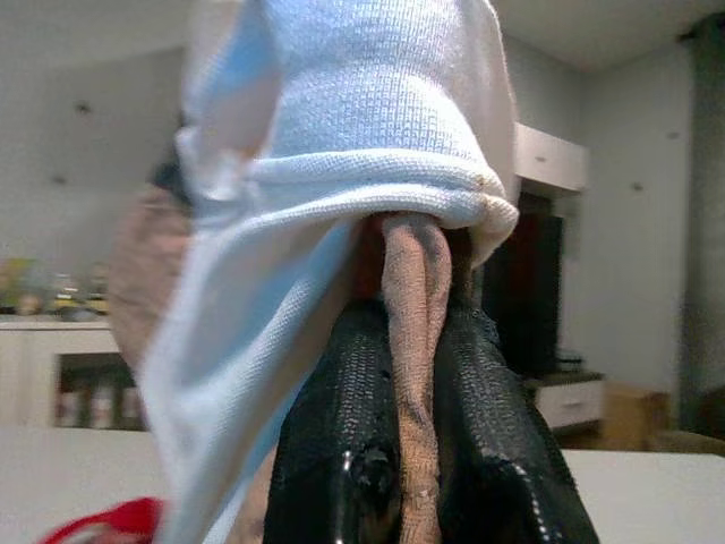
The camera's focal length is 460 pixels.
Q1. Does the pinkish bar near [415, 307] fall at a range of less than 10 centimeters from the camera?
A1. Yep.

Q2. Compute the depth of the white knit cloth near [374, 101] in camera coordinates.
A2. 9.1 centimeters.

Q3. Range to the point at [331, 190]?
A3. 9.0 centimeters.

Q4. What's the 3D distance the pinkish bar near [415, 307] to the white knit cloth near [374, 101]?
A4. 4.4 centimeters.

Q5. Less than 4.5 centimeters between the lens and the point at [296, 69]?
A5. Nope.

Q6. What's the camera's distance to the point at [455, 121]?
A6. 9.0 centimeters.

Q7. I wonder if the point at [259, 201] is further away from the camera than the point at [432, 431].
A7. Yep.

